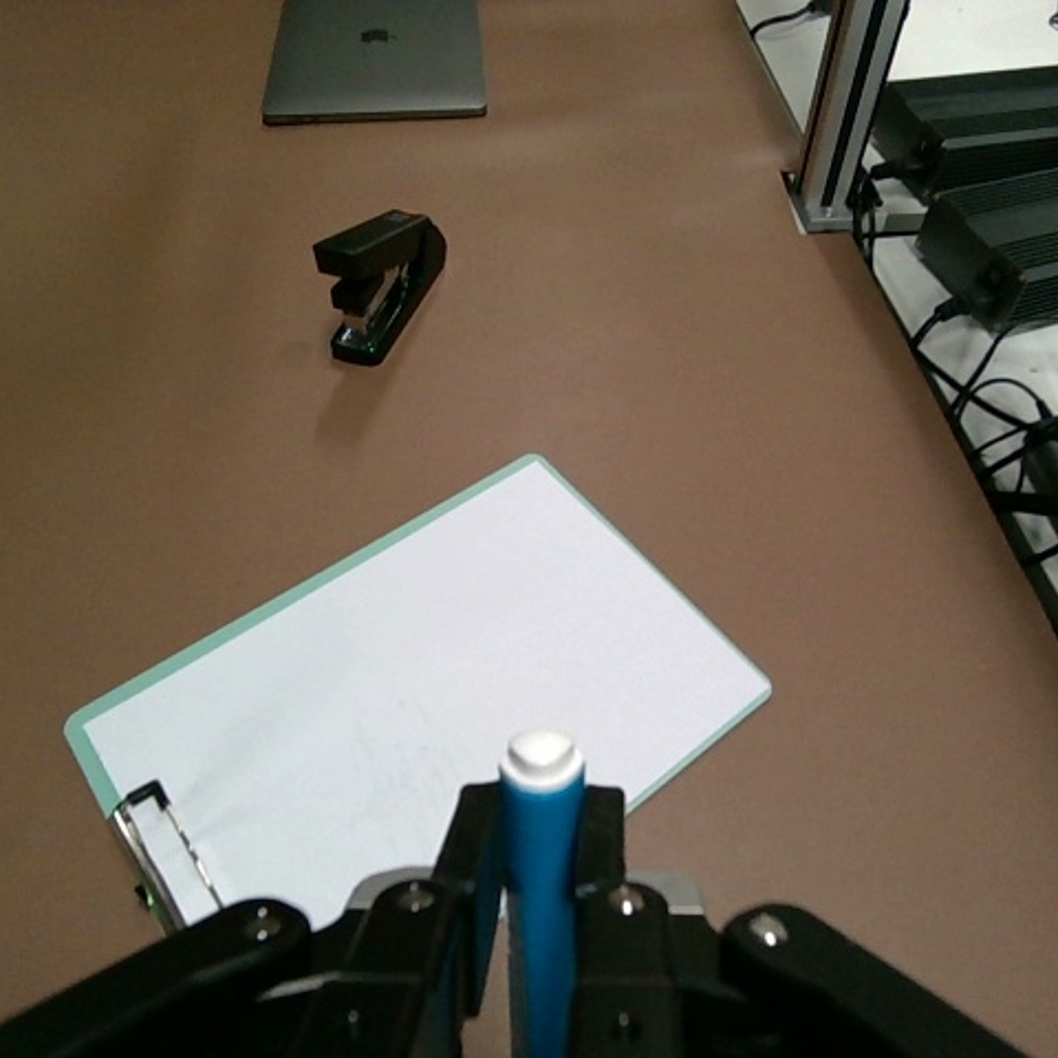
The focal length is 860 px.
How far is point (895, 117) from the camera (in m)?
0.79
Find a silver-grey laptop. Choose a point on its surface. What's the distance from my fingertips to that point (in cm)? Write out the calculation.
Where the fingertips would meet: at (546, 843), depth ≈ 16.4 cm
Silver-grey laptop: at (355, 60), depth ≈ 86.4 cm
Ahead = object depth − fingertip depth = 86.4 − 16.4 = 70.0 cm
Right of the fingertips ≈ -24.1 cm
Down from the fingertips ≈ -54.2 cm
Total distance = √(ahead² + right² + down²) = √(70.0² + (-24.1)² + (-54.2)²) = 91.8 cm
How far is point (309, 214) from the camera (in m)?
0.72
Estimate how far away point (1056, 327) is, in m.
0.68
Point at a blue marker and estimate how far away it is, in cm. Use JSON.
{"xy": [541, 770], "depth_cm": 14.9}
